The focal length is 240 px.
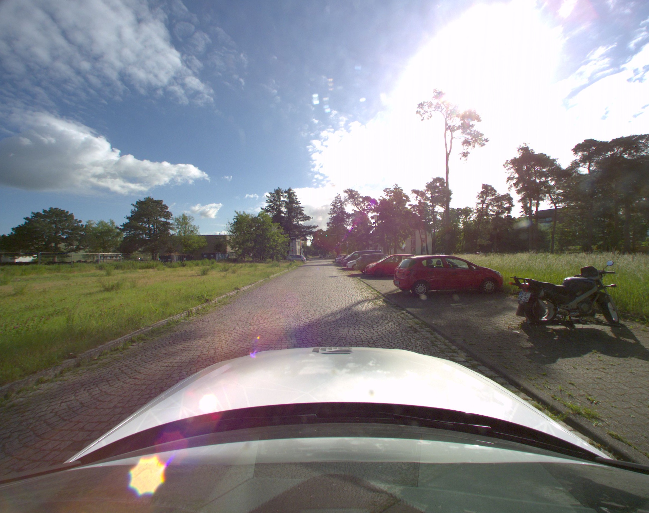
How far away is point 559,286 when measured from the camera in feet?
16.1

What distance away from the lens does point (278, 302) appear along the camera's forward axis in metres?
7.59

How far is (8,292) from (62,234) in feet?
292

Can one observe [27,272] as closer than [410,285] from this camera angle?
No

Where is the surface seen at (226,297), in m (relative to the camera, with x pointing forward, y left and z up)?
(9.26, 3.93, -1.61)

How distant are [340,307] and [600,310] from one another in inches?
218

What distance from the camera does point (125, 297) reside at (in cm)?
892

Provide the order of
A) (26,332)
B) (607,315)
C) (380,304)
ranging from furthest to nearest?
(380,304) > (607,315) > (26,332)

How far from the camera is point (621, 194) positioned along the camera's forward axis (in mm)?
40676

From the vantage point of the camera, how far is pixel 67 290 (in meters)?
11.0

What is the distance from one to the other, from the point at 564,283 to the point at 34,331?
9873 millimetres

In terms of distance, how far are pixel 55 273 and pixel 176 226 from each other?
52.4 meters

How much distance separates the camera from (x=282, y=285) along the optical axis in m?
12.0

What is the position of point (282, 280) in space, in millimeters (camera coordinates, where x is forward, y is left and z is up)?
(14579, 2789, -1504)

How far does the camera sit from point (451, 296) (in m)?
8.43

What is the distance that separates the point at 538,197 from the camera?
140 ft

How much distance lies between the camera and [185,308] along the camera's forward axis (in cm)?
694

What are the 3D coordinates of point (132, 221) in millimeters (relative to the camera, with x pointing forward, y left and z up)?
(63138, 51067, 8598)

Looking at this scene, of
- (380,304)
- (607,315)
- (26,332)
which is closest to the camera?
(26,332)

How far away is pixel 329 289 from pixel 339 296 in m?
1.59

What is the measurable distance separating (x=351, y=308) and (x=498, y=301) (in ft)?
15.2

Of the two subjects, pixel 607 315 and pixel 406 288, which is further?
pixel 406 288

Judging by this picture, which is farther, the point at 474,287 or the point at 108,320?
the point at 474,287
